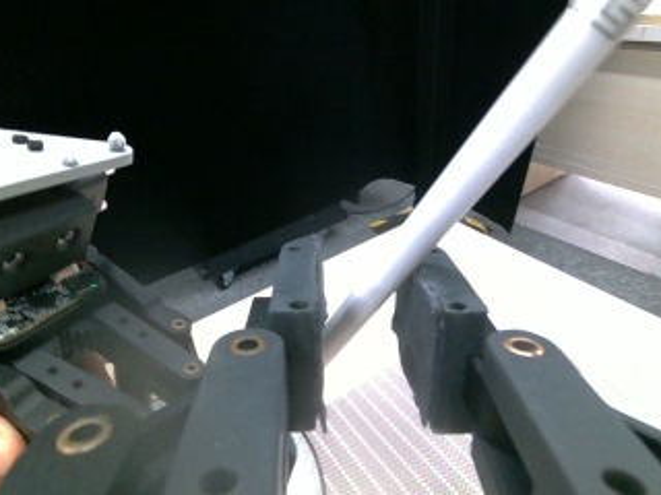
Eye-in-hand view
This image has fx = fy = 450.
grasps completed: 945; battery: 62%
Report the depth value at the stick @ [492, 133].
7.1 centimeters
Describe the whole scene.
Two dark gripper fingers reach into view over a pale table with a patterned patch on it, and a white rod runs diagonally between them. On the left is some dark machinery with a white plate on top and a circuit board showing. Behind the table are a black backdrop and a grey floor.
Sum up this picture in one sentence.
A dark robot gripper is open above a white tabletop, with a long white rod slanting between its jaws.
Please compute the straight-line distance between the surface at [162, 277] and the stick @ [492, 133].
143.8 centimeters
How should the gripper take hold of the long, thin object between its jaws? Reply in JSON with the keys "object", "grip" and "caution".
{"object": "white rod", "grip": "line the jaws up with its slant and close them gently on both sides", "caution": "avoid squeezing hard, as it could slip or turn"}
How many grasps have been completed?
945 grasps
